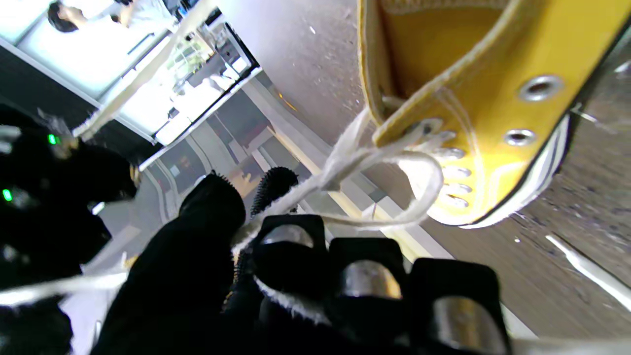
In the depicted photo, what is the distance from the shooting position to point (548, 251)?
19.4 cm

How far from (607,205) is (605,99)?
0.06 m

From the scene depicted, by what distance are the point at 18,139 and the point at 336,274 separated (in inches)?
5.39

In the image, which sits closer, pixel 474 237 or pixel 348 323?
pixel 348 323

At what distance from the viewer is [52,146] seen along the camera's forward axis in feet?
0.36

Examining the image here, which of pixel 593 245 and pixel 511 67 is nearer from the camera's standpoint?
pixel 511 67

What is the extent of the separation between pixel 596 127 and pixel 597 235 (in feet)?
0.25

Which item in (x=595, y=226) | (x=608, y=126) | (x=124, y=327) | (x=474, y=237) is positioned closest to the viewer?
(x=124, y=327)

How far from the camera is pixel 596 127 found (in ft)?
0.34

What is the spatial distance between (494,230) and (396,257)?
0.789ft

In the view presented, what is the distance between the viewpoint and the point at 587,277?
0.574 feet

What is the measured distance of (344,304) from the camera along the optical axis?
0.06m

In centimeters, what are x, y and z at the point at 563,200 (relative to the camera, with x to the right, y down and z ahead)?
(14.2, 0.5, 14.7)

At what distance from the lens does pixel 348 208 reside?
605 millimetres

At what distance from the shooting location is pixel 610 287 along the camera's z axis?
0.529ft

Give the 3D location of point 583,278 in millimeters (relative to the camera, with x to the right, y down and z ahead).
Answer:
(190, 60, 180)

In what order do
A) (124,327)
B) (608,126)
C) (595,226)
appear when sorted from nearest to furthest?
(124,327) < (608,126) < (595,226)

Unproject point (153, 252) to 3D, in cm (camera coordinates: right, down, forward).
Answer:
(-3.6, 1.5, 6.4)

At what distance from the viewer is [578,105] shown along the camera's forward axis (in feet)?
0.35

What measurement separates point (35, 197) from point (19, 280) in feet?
0.11

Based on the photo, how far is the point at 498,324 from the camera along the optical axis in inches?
2.18

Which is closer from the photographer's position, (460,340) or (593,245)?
(460,340)
